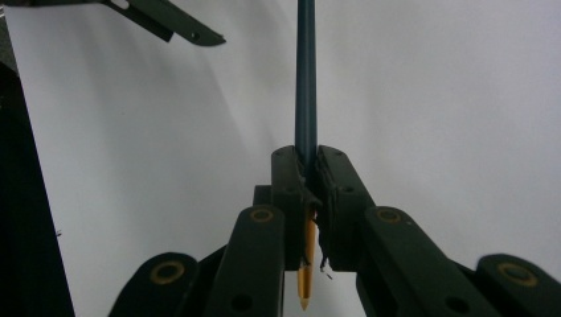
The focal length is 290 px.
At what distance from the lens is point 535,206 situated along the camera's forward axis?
0.146 meters

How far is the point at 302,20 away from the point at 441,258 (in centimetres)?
8.1

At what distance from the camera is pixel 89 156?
0.174 m

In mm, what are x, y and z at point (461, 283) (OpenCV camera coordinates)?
(32, 22, 50)

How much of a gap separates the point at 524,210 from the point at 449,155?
0.045 meters

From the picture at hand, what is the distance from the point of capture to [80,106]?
7.05 inches

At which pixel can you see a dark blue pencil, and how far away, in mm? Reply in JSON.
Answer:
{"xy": [304, 79], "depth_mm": 96}

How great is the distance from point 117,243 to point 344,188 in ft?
0.479

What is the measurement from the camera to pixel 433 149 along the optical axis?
15.5 cm

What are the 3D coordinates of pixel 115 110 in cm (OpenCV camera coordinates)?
(-10.1, -3.0, 17.7)

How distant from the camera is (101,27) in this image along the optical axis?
0.609ft

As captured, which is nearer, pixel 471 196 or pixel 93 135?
pixel 471 196

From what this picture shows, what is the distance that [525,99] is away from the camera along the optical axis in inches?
6.08

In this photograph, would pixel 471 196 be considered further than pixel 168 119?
No

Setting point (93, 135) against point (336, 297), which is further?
point (93, 135)

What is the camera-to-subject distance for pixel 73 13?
189mm

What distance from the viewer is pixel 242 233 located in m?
0.065

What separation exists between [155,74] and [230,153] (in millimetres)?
71
